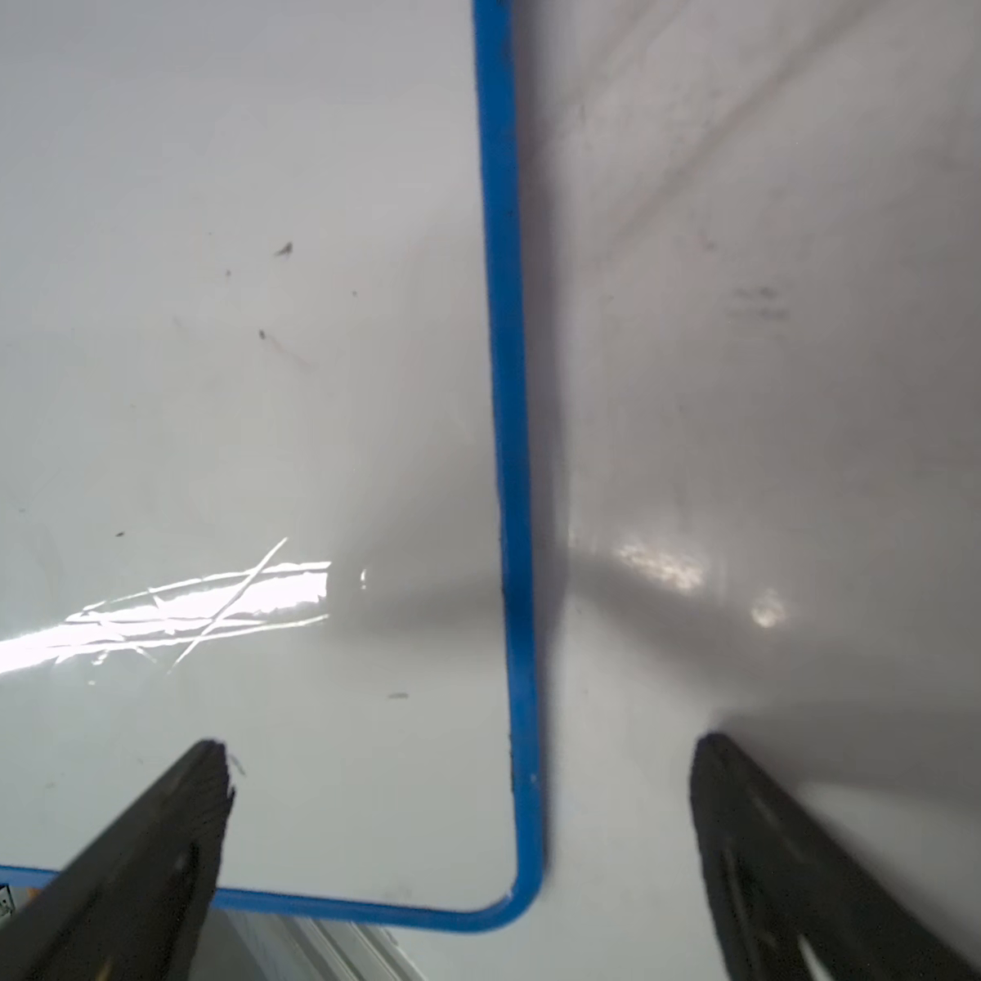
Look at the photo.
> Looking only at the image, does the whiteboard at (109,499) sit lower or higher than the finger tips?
higher
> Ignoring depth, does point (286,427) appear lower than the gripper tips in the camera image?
no
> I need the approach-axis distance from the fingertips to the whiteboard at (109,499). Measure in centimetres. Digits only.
4.7
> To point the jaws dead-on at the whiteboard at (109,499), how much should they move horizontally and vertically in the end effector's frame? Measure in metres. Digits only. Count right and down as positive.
[-0.081, -0.027]
